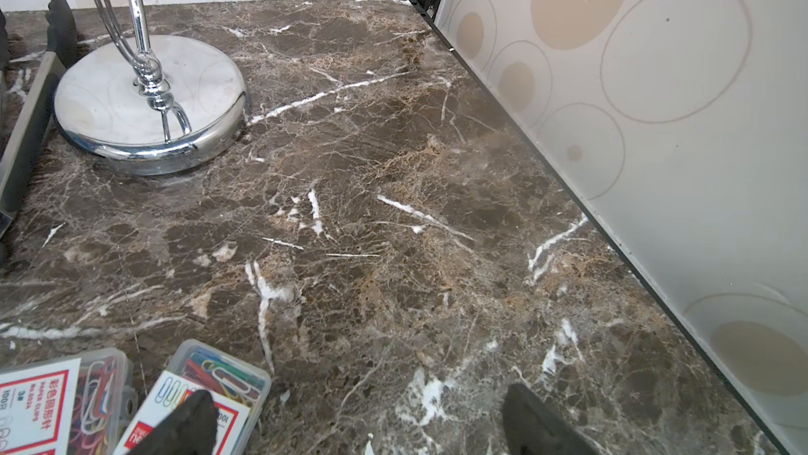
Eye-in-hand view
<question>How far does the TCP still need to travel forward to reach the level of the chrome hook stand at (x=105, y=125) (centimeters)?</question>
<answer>Approximately 18.2 cm.</answer>
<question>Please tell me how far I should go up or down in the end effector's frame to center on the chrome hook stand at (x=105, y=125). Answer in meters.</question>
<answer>It's 0.038 m up.</answer>
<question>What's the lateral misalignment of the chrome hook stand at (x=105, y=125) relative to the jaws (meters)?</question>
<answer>It comes to 0.190 m left.</answer>
